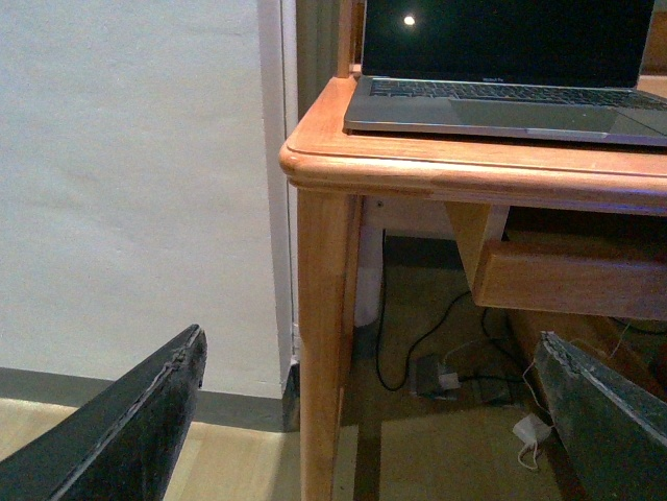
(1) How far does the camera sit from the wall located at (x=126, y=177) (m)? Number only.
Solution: 0.638
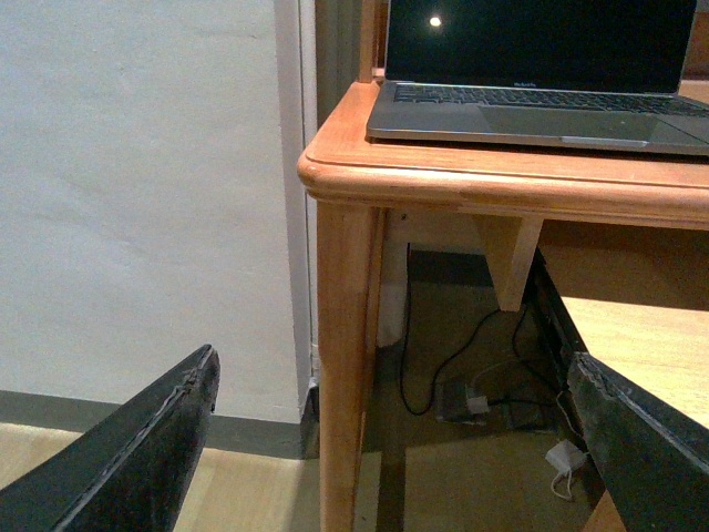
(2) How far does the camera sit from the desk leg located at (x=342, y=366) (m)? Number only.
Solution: 0.377
